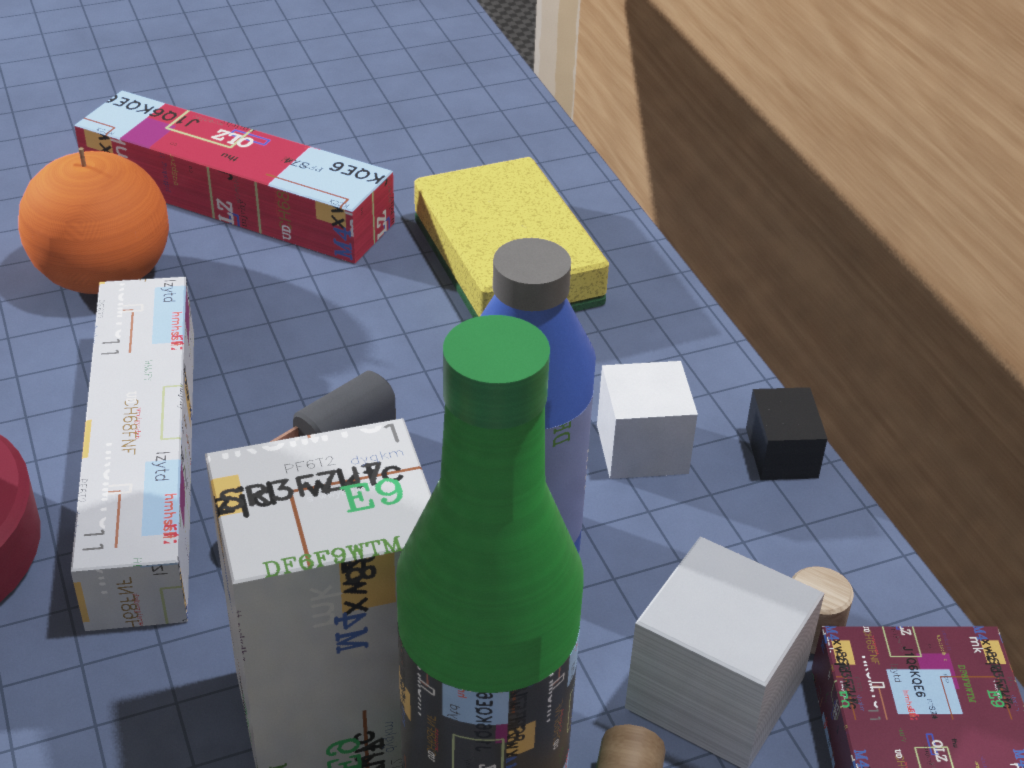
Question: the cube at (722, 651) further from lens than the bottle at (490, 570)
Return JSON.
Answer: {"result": true}

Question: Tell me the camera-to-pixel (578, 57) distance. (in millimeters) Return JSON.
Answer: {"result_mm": 1613}

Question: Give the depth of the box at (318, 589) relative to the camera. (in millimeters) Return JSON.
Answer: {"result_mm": 510}

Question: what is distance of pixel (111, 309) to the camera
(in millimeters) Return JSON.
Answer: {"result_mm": 740}

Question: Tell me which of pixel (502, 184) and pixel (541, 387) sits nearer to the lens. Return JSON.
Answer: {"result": "pixel (541, 387)"}

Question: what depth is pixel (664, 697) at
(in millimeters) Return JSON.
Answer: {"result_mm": 595}

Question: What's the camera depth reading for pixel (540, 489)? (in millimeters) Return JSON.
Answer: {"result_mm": 450}

